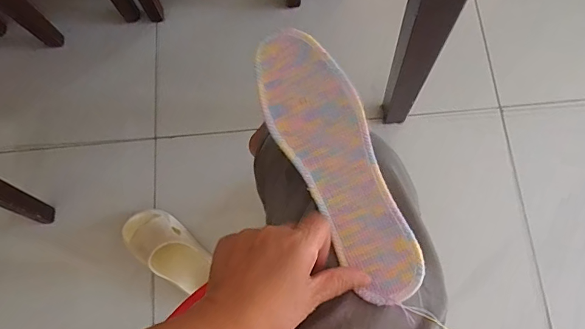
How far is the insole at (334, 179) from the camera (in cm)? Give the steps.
Endpoints: (274, 34), (407, 298)
Actual size ≈ 24.6 cm
Apparent size = √((407 − 274)² + (298 − 34)²) = 296 px
Focal length ≈ 420 px
Distance = focal length × actual size / apparent size = 420 × 24.6 / 296 = 34.9 cm
